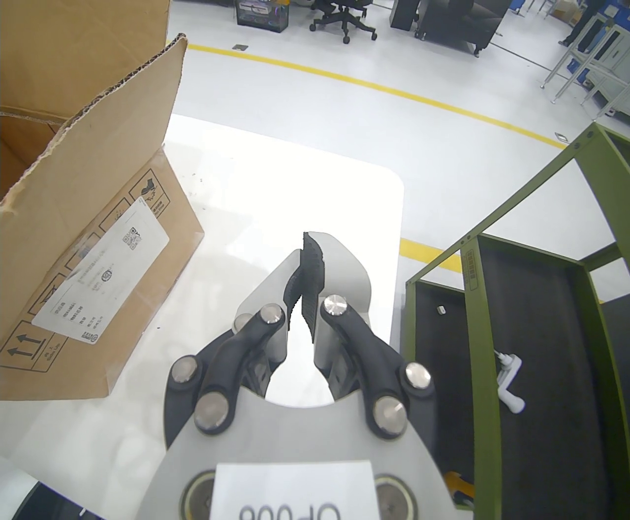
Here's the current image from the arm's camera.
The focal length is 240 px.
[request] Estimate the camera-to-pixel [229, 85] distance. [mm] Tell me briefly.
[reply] About 1602 millimetres from the camera.
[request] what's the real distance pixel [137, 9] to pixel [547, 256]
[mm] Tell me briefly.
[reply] Straight line: 919 millimetres.
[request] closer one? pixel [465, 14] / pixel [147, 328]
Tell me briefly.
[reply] Pixel [147, 328].
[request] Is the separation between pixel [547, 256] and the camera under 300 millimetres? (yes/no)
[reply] no
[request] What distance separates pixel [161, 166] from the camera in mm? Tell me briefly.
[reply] It's roughly 228 millimetres from the lens.
